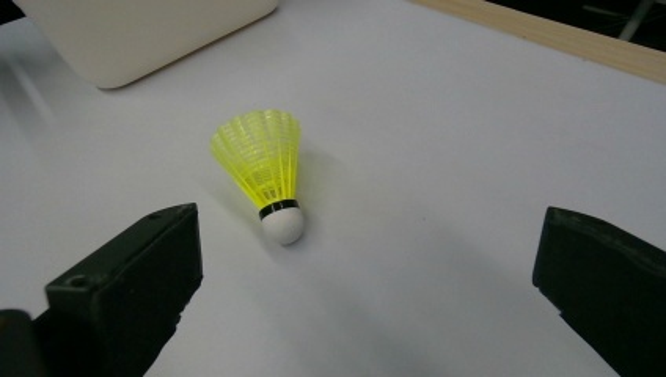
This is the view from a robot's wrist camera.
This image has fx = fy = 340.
(1) distance camera the shuttlecock @ 264,168
a: 2.5cm
b: 10.5cm
c: 21.4cm
d: 5.2cm
Solution: c: 21.4cm
(2) Quick one: depth of the point at 30,82?
a: 177.5cm
b: 105.9cm
c: 63.2cm
d: 37.7cm
Solution: d: 37.7cm
(3) Quick check: how far is the shuttlecock @ 264,168 from the point at 362,258?
a: 8.2cm
b: 4.1cm
Solution: a: 8.2cm
